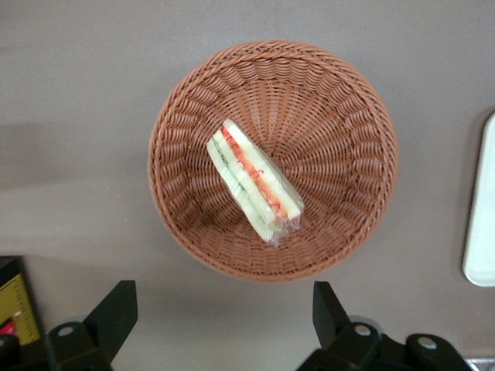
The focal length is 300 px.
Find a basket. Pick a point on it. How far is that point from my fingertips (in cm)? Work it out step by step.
Where the fingertips would meet: pixel (227, 285), depth ≈ 16.3 cm
Basket: pixel (356, 193), depth ≈ 39.0 cm
Forward = object depth - fingertip depth = 39.0 - 16.3 = 22.7 cm
Right of the fingertips ≈ 15.1 cm
Down from the fingertips ≈ -4.7 cm
Straight-line distance = sqrt(forward^2 + right^2 + down^2) = sqrt(22.7^2 + 15.1^2 + (-4.7)^2) = 27.7 cm
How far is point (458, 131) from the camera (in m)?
0.391
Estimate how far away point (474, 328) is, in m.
0.482
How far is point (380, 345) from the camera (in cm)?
9.8
